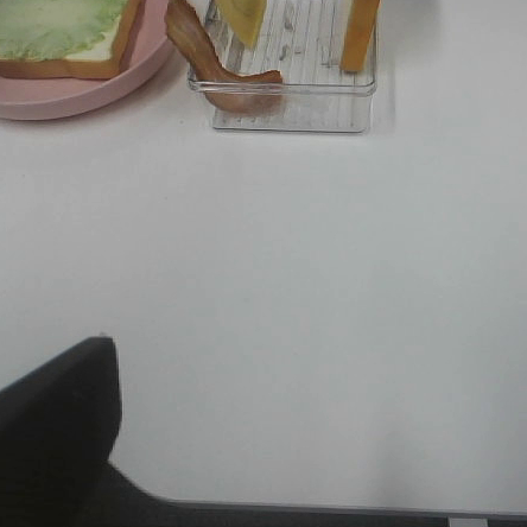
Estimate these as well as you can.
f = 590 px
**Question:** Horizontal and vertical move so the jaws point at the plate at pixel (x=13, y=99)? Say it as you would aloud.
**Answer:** left by twenty-five centimetres; up by zero centimetres

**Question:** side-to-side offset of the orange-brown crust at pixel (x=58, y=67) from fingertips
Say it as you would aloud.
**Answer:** left by twenty-one centimetres

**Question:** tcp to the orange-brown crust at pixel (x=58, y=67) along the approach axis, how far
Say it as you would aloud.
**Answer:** thirty-eight centimetres

